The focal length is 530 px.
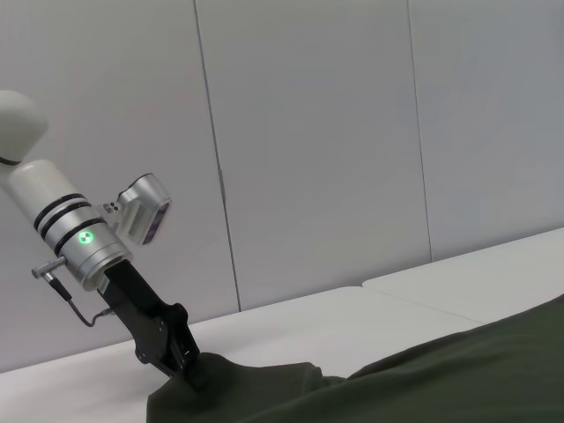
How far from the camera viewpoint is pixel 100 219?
551 millimetres

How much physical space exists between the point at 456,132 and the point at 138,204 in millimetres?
651

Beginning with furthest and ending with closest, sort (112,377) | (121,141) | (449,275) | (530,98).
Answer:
(530,98) > (449,275) > (121,141) > (112,377)

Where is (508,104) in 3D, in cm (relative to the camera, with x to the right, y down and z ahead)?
(42.9, -21.2, 104.8)

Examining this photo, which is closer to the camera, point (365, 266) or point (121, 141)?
point (121, 141)

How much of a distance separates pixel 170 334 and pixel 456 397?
271 mm

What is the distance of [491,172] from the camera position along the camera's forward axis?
1046 mm

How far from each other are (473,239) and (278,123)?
463 mm

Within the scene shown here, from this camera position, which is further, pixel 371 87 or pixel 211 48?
pixel 371 87

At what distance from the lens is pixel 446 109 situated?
3.254ft

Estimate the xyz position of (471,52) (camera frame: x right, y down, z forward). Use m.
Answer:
(0.342, -0.300, 1.004)

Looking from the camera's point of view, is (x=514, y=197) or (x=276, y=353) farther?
(x=514, y=197)

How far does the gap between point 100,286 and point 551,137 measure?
944 mm

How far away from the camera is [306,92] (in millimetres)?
872

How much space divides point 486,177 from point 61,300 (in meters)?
0.784

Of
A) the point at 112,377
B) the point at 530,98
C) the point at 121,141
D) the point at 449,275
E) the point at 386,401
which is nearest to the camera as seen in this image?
the point at 386,401

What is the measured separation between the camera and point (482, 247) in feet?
3.446

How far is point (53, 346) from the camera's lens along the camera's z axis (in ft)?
2.426

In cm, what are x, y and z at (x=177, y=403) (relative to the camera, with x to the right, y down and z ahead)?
(-10.7, 18.6, 52.7)

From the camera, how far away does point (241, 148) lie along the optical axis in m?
0.831

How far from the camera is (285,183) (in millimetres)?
867

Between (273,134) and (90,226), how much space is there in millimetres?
388

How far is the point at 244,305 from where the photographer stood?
2.778 feet
